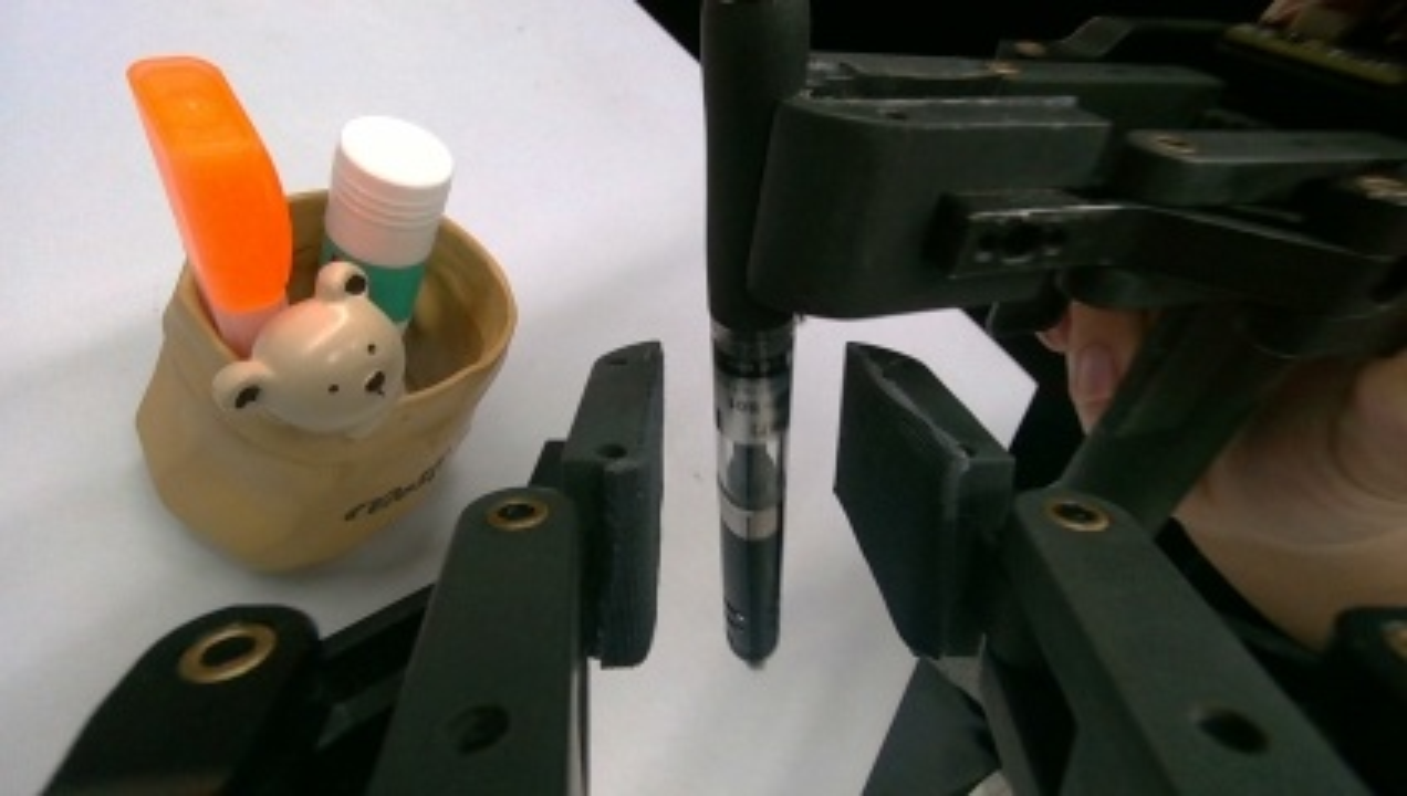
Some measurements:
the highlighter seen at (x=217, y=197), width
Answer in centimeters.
1.7
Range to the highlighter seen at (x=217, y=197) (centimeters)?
11.8
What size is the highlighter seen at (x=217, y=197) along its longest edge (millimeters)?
47
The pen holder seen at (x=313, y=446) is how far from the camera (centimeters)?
15.6
